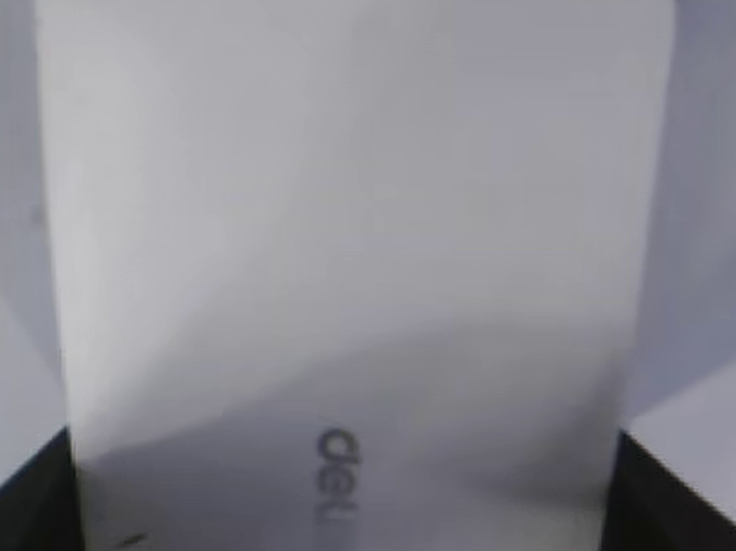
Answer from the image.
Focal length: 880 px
What depth does the camera see the point at (569,313) at?
=> 9.4 centimeters.
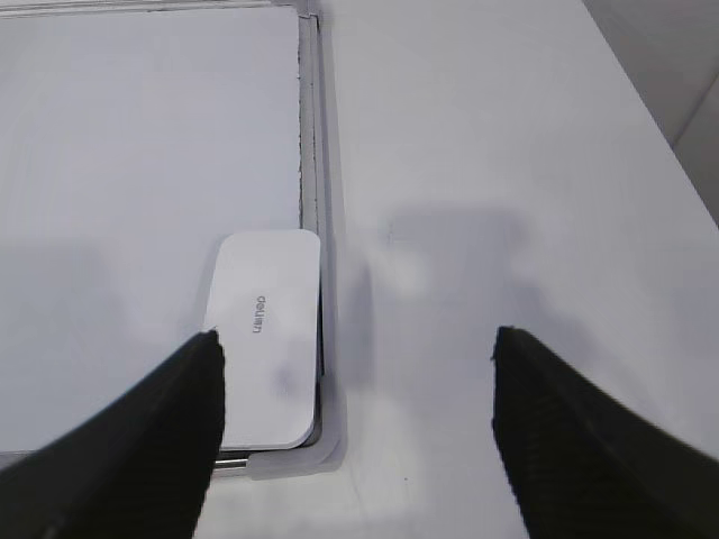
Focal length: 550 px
What depth does the camera see the white eraser at pixel (267,338) at?
=> 28.5 centimeters.
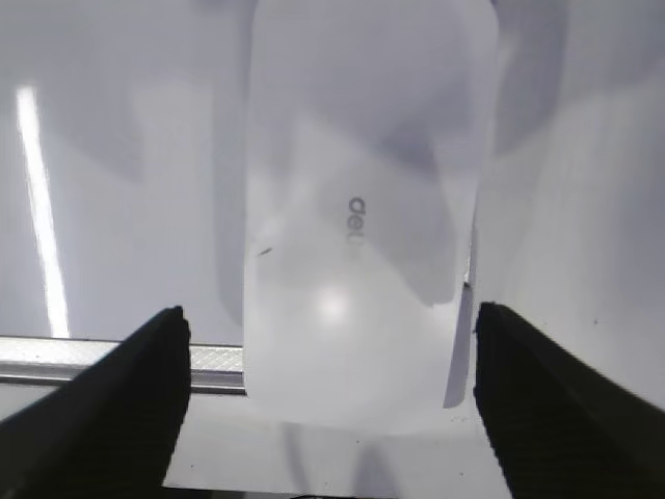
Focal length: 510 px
What depth does the camera see the point at (161,290) at?
=> 18.9 centimeters.
